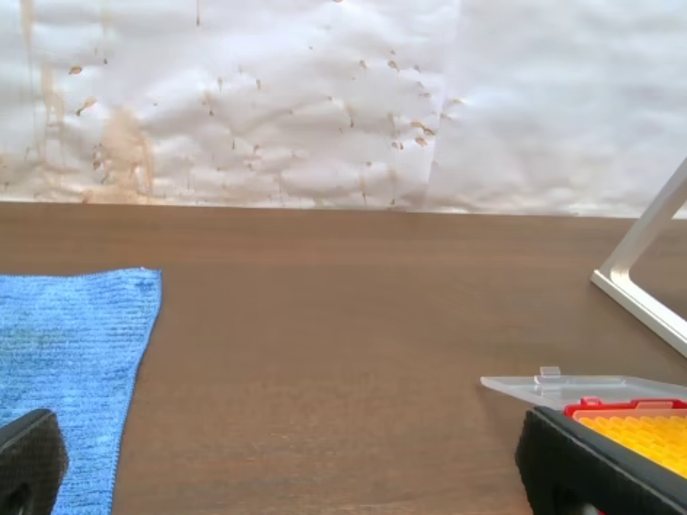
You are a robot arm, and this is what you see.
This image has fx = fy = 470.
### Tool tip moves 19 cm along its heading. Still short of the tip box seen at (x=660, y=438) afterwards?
No

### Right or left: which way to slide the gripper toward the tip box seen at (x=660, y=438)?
Right

